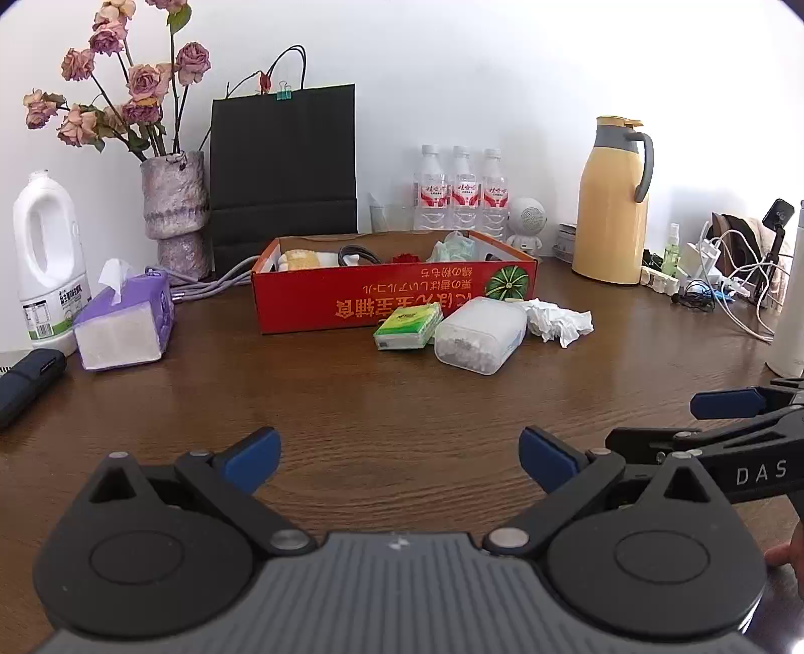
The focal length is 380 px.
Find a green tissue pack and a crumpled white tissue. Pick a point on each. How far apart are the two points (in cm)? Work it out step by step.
Green tissue pack: pixel (407, 330), depth ≈ 34.6 cm
Crumpled white tissue: pixel (556, 322), depth ≈ 37.8 cm
Gap across the image ≈ 15.9 cm
Depth gap = 37.8 − 34.6 = 3.2 cm
Total distance = √(gap across the image² + depth gap²) = √(15.9² + 3.2²) = 16.2 cm
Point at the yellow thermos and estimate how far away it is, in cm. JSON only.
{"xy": [611, 201], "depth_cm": 55.5}
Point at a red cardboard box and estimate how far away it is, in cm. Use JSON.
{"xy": [392, 305], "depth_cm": 41.1}
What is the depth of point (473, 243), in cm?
58.4
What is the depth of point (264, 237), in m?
0.589
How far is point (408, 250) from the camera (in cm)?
61.0
